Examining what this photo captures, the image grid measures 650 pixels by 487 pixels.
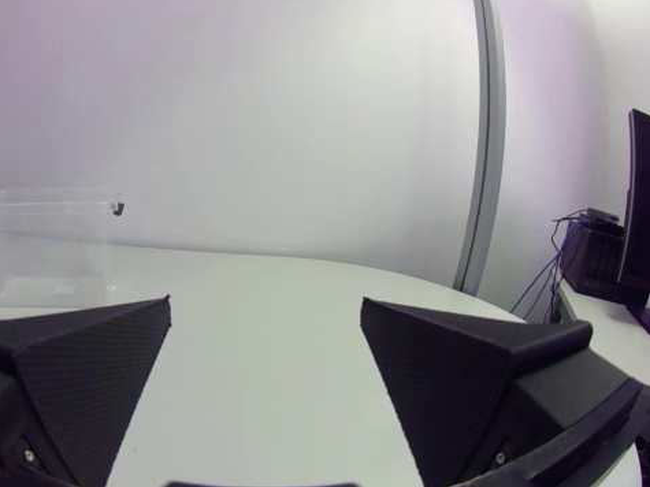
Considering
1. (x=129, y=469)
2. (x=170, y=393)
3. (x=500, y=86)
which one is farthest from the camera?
(x=500, y=86)

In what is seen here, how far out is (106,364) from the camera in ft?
0.182

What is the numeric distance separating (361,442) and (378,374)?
12.3cm

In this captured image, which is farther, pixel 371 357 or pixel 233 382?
pixel 371 357

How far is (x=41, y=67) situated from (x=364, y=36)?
3.072 feet

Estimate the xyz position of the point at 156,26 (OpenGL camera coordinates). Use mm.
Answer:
(-408, 563, -570)

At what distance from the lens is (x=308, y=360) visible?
39.4 cm

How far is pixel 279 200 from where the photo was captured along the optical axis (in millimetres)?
784

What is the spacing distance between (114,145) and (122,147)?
0.025m

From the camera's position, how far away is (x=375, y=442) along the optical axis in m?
0.266

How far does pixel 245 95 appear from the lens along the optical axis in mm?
687

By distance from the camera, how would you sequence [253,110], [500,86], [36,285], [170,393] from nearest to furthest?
1. [170,393]
2. [36,285]
3. [500,86]
4. [253,110]

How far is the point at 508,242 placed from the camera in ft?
3.301

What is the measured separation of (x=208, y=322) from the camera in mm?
441

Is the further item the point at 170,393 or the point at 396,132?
the point at 396,132

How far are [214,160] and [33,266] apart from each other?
1.632 feet

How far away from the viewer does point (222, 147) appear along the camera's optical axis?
27.95 inches

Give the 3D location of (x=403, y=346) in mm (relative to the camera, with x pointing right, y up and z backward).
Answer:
(22, -29, -82)

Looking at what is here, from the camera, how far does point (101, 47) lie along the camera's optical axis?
0.541 metres

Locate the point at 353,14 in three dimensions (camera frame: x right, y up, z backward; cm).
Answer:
(10.9, 62.0, -68.5)

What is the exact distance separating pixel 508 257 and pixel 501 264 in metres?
0.042

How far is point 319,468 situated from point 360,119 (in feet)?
2.509
